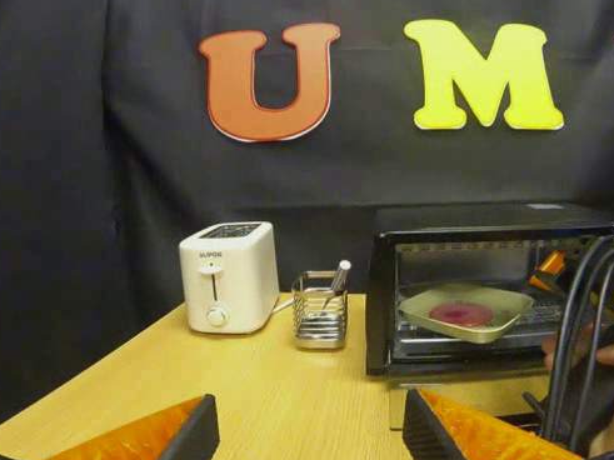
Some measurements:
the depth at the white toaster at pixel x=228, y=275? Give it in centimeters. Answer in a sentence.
Along the camera's viewing axis, the white toaster at pixel x=228, y=275 is 52.3 cm out.
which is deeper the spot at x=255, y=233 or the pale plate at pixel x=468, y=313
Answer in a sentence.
For the spot at x=255, y=233 versus the pale plate at pixel x=468, y=313, the deeper object is the spot at x=255, y=233.
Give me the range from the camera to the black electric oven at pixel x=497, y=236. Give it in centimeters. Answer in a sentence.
From the lens, the black electric oven at pixel x=497, y=236 is about 35.3 cm away.
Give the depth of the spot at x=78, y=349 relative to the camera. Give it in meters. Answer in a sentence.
The distance from the camera to the spot at x=78, y=349 is 0.691 m.
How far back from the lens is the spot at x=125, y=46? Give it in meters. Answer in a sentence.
In this image, the depth of the spot at x=125, y=46 is roughly 0.736 m.
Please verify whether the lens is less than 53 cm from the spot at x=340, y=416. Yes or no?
yes
